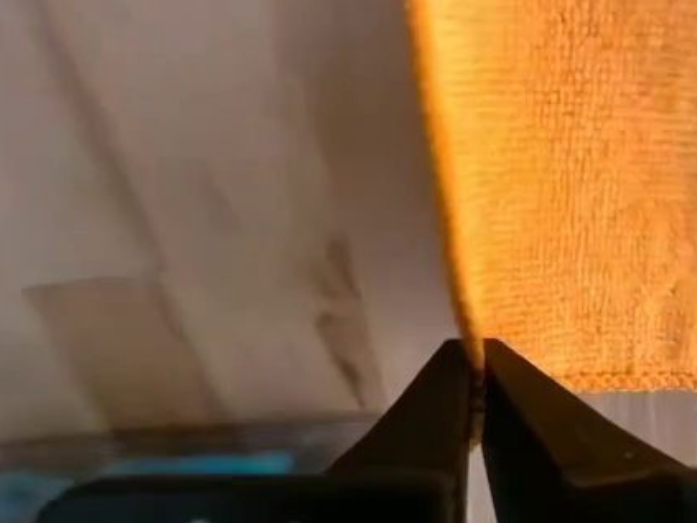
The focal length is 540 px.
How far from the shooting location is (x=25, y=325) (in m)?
0.15

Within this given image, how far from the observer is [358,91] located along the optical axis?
104mm

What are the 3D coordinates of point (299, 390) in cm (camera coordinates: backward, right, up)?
(-14.4, -1.2, -3.4)

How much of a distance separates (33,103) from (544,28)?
10.4 cm

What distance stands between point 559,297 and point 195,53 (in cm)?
8.9

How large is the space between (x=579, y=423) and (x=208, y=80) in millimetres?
92

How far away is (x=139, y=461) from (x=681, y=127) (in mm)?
173

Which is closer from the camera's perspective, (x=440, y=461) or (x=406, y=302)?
(x=440, y=461)

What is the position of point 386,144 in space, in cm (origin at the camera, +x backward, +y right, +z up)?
(-10.7, 0.8, 2.3)

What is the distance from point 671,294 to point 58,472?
191 millimetres

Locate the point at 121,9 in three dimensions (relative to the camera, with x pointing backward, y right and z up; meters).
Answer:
(-0.108, -0.042, 0.047)

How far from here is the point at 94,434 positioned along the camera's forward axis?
0.564 ft

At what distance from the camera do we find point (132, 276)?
138mm

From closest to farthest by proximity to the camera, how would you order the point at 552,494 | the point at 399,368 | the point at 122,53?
1. the point at 552,494
2. the point at 122,53
3. the point at 399,368

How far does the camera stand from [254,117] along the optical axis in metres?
0.11

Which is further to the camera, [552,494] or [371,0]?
[371,0]

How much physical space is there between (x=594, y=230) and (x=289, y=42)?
2.74 inches

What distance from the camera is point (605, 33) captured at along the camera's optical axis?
8.7 cm

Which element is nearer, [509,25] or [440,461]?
[440,461]

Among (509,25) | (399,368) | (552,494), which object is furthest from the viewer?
(399,368)

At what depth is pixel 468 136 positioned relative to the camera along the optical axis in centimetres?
10.1

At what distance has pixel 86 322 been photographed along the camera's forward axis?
149mm

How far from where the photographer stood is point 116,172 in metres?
0.12
